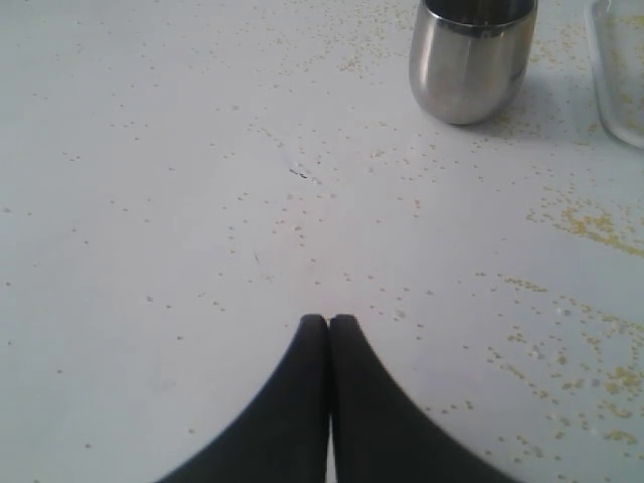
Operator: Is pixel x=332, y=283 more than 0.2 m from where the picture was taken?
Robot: yes
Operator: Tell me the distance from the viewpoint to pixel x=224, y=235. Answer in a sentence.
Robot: It's about 0.289 m away.
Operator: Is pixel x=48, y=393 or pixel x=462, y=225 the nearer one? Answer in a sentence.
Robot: Pixel x=48, y=393 sits closer.
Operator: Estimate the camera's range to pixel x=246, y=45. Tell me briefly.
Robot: Around 0.425 m.
